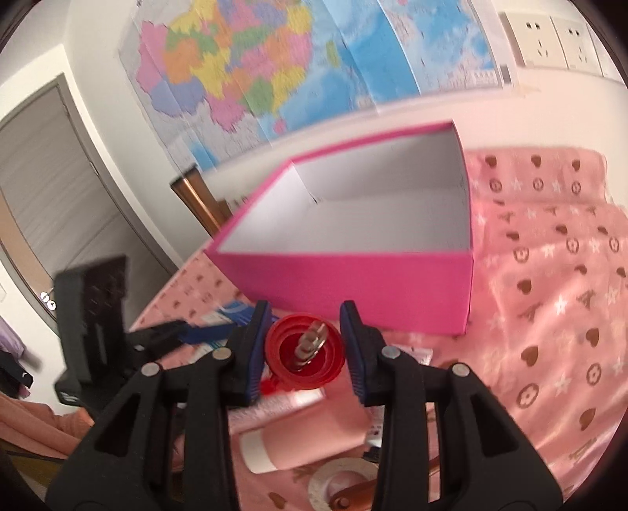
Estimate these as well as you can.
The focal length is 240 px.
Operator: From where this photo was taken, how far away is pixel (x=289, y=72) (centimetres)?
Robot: Pixel (x=289, y=72) sits about 34.1 cm away.
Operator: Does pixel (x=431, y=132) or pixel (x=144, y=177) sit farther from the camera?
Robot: It would be pixel (x=144, y=177).
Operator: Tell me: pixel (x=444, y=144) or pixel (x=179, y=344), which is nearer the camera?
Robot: Pixel (x=179, y=344) is closer.
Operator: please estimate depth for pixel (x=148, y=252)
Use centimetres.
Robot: Close to 130.0 cm.
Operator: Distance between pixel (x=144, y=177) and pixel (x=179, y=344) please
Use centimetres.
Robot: roughly 111.3 cm
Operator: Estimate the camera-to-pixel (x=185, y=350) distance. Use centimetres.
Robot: Depth: 31.6 cm.
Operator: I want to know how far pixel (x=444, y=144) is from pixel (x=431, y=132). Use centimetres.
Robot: Just about 2.5 cm.
